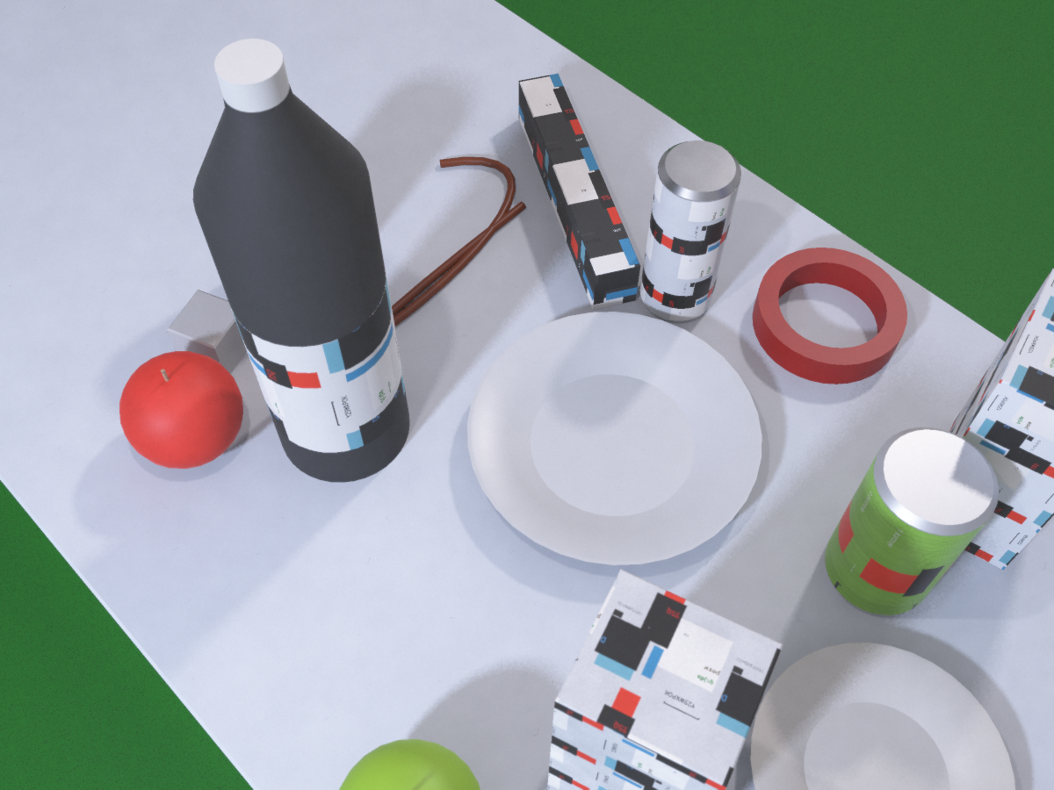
Looking at this photo, what's the depth of the point at [504, 212] (cm)? Use a full sentence.
Relative to the camera, the point at [504, 212] sits at a depth of 83.7 centimetres.
Looking at this photo, what's the depth of the can at [910, 520] (cm)? Use a full sentence.
Relative to the camera, the can at [910, 520] sits at a depth of 57.1 centimetres.
Looking at this photo, what's the depth of the box at [578, 193] (cm)? Use a full sentence.
Relative to the camera, the box at [578, 193] sits at a depth of 80.1 centimetres.
